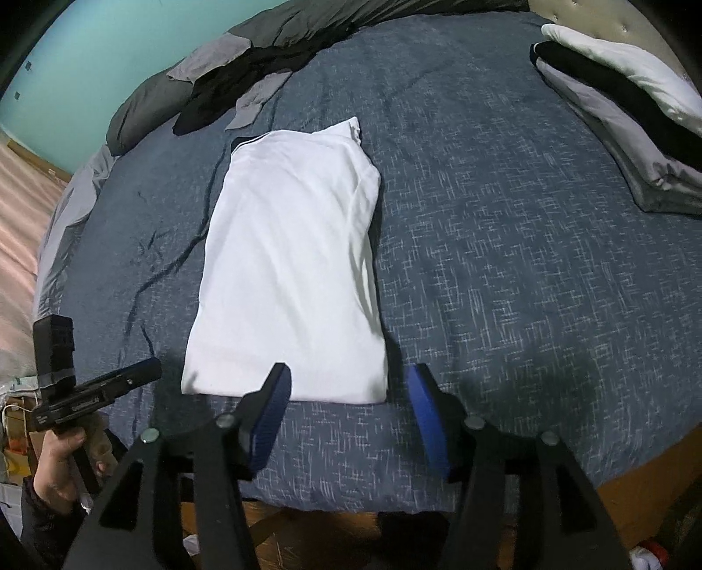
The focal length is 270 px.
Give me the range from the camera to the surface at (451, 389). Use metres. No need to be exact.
0.18
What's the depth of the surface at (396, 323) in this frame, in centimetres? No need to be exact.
22
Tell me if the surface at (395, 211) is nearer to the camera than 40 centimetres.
yes
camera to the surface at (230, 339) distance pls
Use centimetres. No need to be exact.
26
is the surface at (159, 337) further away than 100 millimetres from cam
yes
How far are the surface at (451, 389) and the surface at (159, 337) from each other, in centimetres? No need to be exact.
39
